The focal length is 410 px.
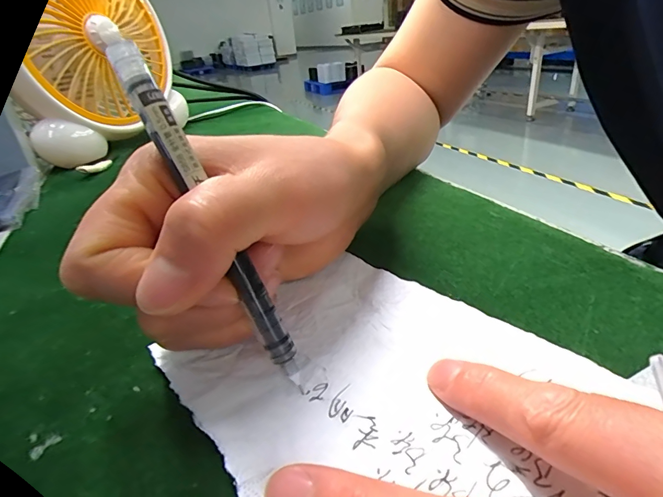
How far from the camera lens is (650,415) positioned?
0.267ft

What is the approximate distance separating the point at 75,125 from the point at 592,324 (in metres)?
0.48

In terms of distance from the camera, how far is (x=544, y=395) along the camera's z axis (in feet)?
0.33

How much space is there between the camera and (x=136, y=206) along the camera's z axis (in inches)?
4.92

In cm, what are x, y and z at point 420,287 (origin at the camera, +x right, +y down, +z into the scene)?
(3.8, 1.7, 17.5)

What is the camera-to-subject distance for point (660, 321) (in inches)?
5.88

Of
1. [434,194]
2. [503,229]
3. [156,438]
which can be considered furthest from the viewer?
[434,194]

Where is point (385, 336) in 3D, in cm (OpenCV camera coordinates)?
(2.1, 3.4, 15.7)

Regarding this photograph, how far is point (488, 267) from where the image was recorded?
192 millimetres

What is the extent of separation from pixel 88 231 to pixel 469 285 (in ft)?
0.49

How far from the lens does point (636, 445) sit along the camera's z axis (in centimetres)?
7.8

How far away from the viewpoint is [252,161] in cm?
13.8

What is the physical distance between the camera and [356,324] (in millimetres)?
164

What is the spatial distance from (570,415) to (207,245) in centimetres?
9.7

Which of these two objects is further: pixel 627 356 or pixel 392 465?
pixel 627 356

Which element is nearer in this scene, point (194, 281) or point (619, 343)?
point (194, 281)

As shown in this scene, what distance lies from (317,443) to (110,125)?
1.525 feet

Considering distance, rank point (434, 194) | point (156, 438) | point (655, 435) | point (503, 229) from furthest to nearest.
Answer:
point (434, 194) > point (503, 229) > point (156, 438) > point (655, 435)

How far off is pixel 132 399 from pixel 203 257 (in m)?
0.07

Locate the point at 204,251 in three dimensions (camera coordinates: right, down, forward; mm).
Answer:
(-35, 1, 112)

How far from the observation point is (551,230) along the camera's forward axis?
21.3cm

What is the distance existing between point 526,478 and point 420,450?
0.089 ft

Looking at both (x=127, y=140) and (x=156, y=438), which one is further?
(x=127, y=140)
